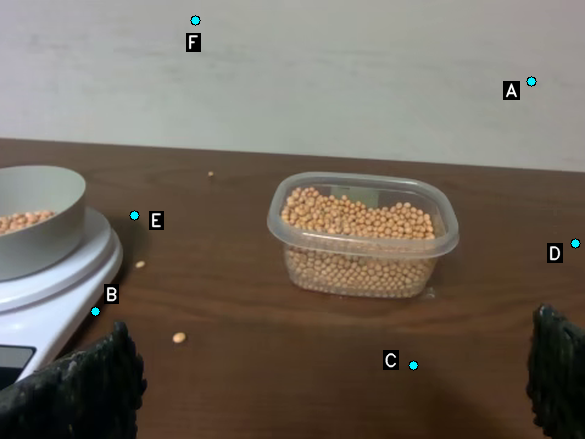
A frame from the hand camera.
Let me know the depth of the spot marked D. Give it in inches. 16.7 in
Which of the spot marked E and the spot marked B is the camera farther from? the spot marked E
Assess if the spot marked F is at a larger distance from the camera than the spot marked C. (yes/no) yes
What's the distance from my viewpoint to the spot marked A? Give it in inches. 20.8 in
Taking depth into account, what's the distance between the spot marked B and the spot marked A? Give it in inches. 23.5 in
